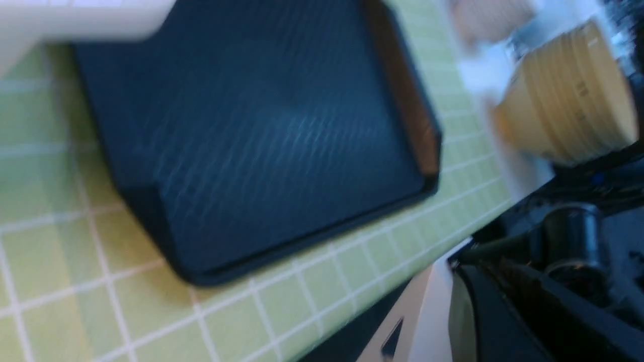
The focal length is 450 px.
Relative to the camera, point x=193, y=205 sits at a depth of 31 cm.
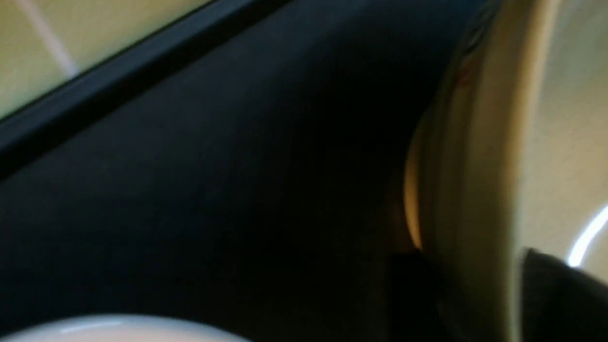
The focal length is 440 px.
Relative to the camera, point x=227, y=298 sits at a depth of 13 cm.
